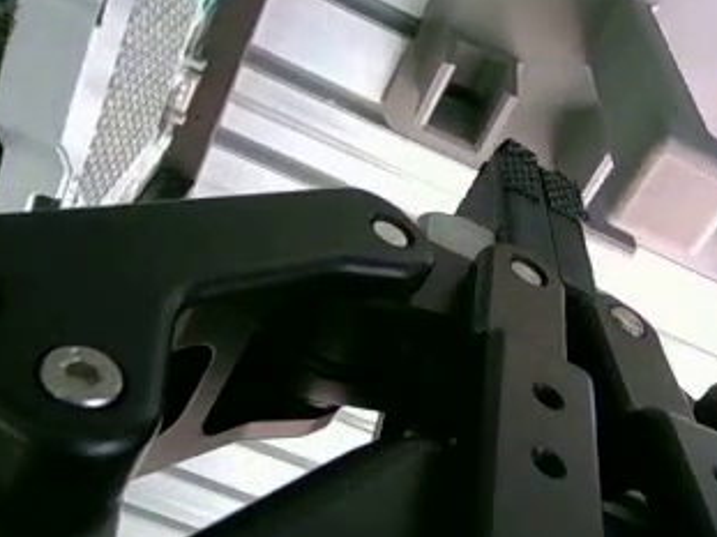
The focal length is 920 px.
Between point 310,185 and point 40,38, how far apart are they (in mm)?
212

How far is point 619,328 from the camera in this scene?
0.118m

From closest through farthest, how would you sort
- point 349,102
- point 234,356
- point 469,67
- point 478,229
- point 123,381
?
point 123,381 < point 234,356 < point 478,229 < point 469,67 < point 349,102

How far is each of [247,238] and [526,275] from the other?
3.8cm

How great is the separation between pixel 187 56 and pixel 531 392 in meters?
0.274

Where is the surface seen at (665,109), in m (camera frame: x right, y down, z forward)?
(0.083, -0.043, 0.242)

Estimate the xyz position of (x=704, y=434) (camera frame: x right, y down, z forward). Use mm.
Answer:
(38, 18, 97)

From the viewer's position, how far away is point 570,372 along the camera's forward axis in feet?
0.318

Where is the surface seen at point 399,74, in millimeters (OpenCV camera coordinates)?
(17, -78, 369)

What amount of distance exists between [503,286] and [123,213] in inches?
1.76

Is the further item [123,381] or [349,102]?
[349,102]

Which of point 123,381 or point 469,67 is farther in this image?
point 469,67

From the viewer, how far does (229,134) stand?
0.397 metres

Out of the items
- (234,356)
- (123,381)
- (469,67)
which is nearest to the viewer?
(123,381)

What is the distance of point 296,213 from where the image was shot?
10.8 cm

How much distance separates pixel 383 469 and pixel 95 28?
146 millimetres

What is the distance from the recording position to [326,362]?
10.9cm

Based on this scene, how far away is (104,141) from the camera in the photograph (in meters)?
0.255

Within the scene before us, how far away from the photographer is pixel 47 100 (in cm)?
20.8

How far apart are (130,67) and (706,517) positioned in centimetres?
20.6

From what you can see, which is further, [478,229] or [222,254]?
[478,229]

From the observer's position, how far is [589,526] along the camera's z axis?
76mm

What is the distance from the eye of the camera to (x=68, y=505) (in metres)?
0.073
